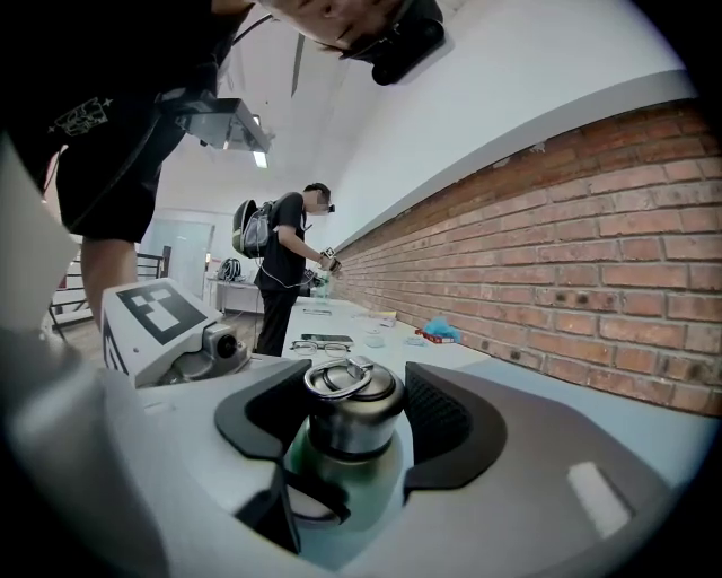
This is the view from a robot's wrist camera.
does the spot at pixel (245, 234) exceed 0.42 m in distance from the camera
yes
How far into the scene is the person at (288, 283), counting from the camera?
About 0.95 m.
camera to the spot at pixel (238, 160) distance pls
Somewhere near 2.47 m.
Is the camera closer to the spot at pixel (200, 290) than to the spot at pixel (458, 243)?
no
Relative to the spot at pixel (428, 307), how far back does the spot at pixel (230, 192) sit?
Around 1.95 m deeper.
The person at (288, 283) and the spot at pixel (458, 243): distance?
Straight line: 0.88 m.
What's the depth of the spot at pixel (362, 257) in this frame?
I'd estimate 1.57 m.
